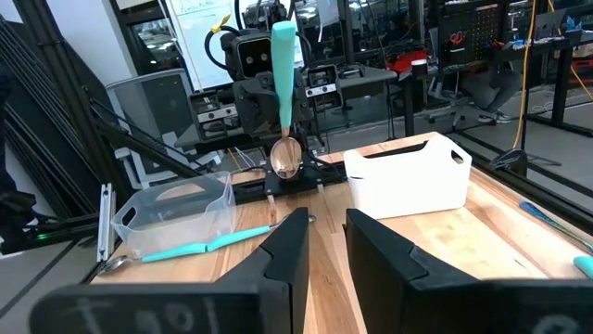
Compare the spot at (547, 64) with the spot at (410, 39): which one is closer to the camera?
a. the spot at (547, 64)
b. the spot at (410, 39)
b
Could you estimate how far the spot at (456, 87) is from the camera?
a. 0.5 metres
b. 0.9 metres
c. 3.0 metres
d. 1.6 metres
c
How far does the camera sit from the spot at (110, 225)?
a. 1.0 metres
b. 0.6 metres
b
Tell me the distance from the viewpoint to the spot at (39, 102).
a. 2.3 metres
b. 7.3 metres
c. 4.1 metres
a
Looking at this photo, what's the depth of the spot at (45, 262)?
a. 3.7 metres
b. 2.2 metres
b
